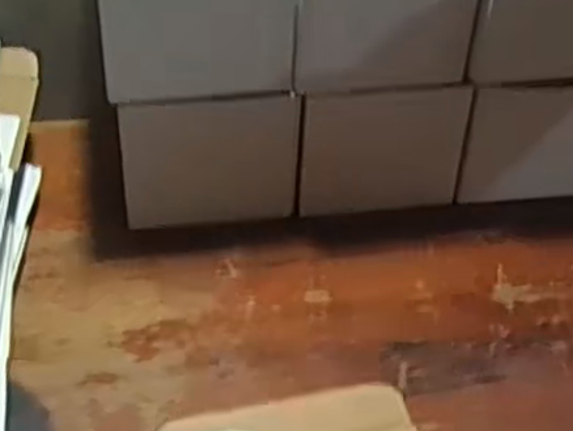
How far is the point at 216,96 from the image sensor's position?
473mm

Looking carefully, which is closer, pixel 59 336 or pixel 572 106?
pixel 59 336

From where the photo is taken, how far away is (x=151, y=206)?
1.656ft

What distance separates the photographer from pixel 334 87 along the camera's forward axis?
0.477 metres

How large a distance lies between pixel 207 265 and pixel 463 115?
16.0 centimetres

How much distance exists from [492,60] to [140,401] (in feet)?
0.795

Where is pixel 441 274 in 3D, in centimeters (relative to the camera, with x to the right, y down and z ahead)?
(8.3, 3.1, 49.2)

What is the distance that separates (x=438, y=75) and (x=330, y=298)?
12.9cm

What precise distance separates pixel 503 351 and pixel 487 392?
0.030m

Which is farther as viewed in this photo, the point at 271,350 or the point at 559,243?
the point at 559,243

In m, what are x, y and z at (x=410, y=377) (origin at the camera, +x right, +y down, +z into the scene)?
(0.058, 0.076, 0.434)

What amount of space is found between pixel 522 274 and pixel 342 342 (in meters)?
0.113

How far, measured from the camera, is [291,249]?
50.5cm

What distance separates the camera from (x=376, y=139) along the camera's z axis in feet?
1.651

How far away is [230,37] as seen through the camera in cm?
45.2

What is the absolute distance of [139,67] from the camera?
451mm

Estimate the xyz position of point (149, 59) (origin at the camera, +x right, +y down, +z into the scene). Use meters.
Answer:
(-0.067, -0.076, 0.450)

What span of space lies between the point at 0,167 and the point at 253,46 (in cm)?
13.6

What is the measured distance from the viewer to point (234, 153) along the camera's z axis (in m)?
0.495

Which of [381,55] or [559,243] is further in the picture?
[559,243]

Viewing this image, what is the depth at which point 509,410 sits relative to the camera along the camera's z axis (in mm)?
423
